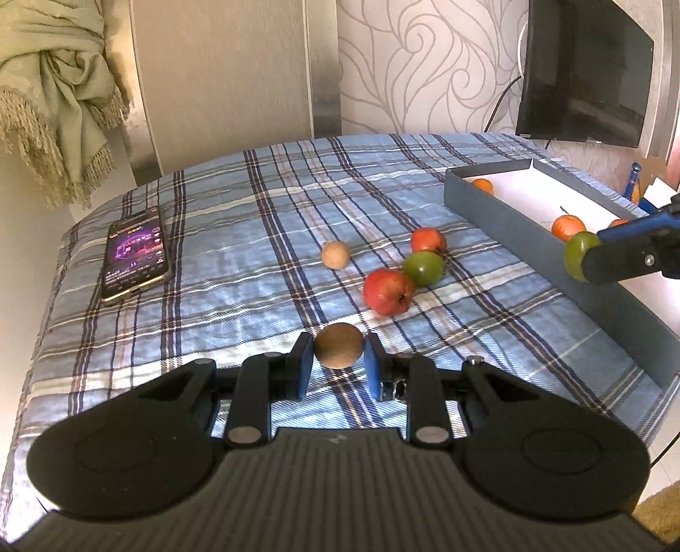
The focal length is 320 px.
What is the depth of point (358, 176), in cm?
41.5
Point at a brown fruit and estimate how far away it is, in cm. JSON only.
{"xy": [338, 350], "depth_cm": 14.6}
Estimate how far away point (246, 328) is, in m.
0.220
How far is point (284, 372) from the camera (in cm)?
10.3
